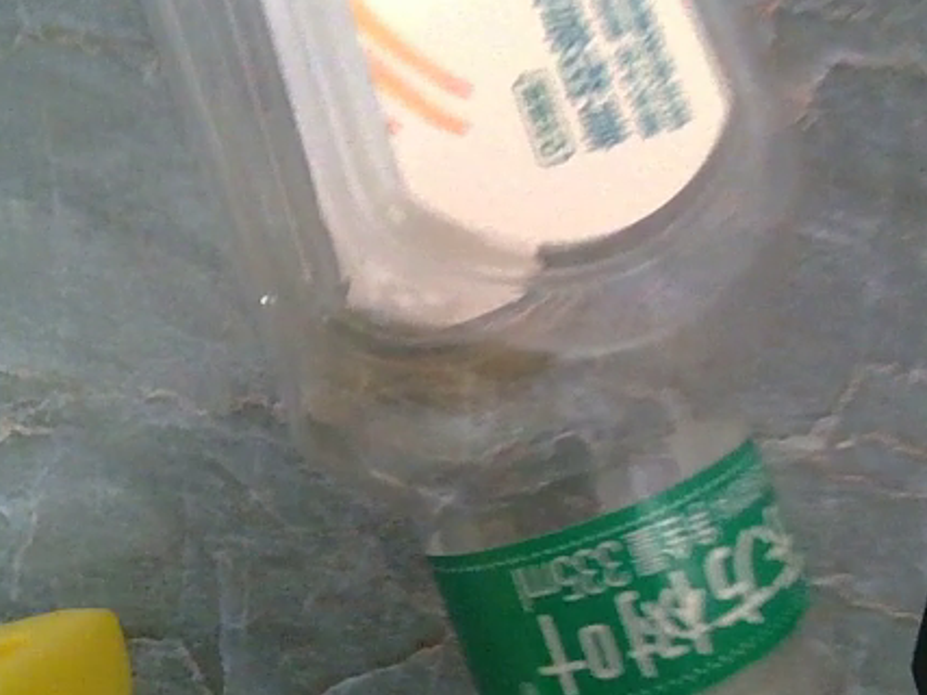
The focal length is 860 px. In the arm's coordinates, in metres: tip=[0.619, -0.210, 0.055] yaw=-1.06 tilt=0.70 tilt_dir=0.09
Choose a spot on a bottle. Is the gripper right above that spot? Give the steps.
Bottle: pixel (502, 148)
Spot straight below the gripper: (519, 630)
Error right in the image: about -0.011 m
Error up in the image: about 0.044 m
Image right, in the arm's axes = (cos(yaw), sin(yaw)) = (cos(-1.06), sin(-1.06)) = (0.489, -0.872)
Image up, in the arm's axes = (-sin(yaw), cos(yaw)) = (0.872, 0.489)
Move = error right * image right + error up * image up = -0.011 * (0.489, -0.872) + 0.044 * (0.872, 0.489) = (0.033, 0.031) m
Target = tip + move = (0.619, -0.210) + (0.033, 0.031) = (0.652, -0.179) m
Distance to move = sqrt(0.033^2 + 0.031^2) = 0.045 m
Lined up (within 0.02 m)? 0.045 >= 0.02, so no
